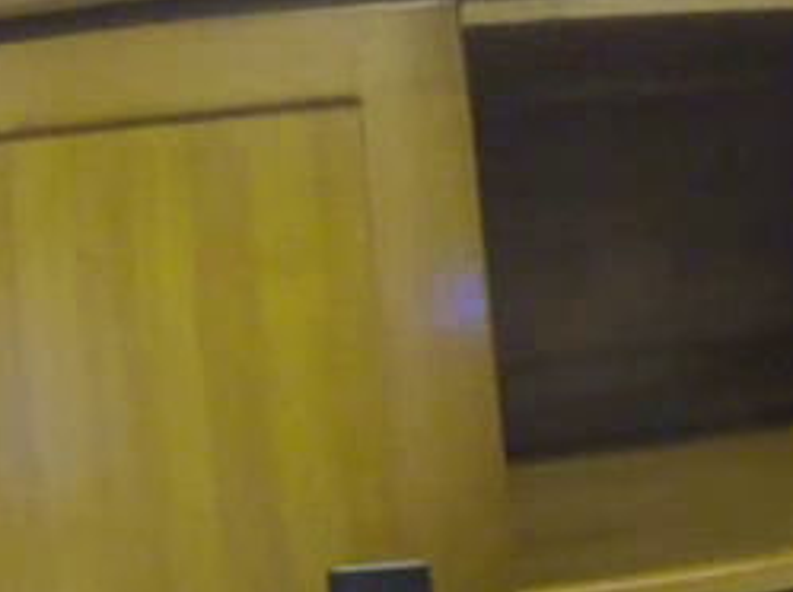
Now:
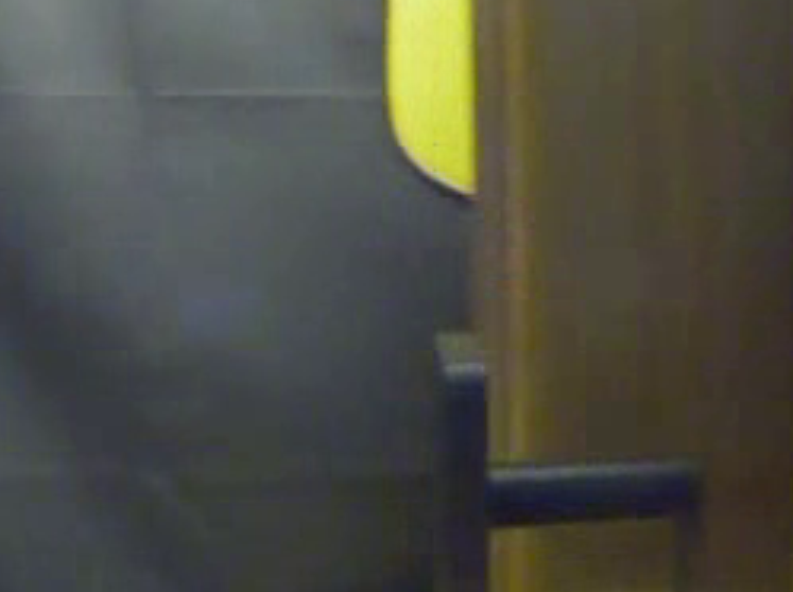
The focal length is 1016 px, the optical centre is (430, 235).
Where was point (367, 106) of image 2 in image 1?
out of view
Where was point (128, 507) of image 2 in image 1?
out of view
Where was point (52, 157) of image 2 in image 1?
out of view
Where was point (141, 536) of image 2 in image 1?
out of view
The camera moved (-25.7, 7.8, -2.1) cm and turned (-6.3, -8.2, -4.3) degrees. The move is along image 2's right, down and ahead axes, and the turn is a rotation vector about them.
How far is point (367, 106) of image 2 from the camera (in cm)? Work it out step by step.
Match in image 1: out of view, so can't triangulate
Estimated depth ≈ 100.0 cm
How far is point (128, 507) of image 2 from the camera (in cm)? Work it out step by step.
Match in image 1: out of view, so can't triangulate
Estimated depth ≈ 96.2 cm
